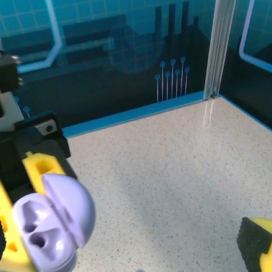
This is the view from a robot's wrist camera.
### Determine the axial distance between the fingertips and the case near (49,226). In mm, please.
The fingertips would come level with the case near (49,226) after a forward move of 25 mm.

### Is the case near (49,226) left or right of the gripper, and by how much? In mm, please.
Seen from the wrist camera, the case near (49,226) is offset from the fingertips by 37 mm to the left.

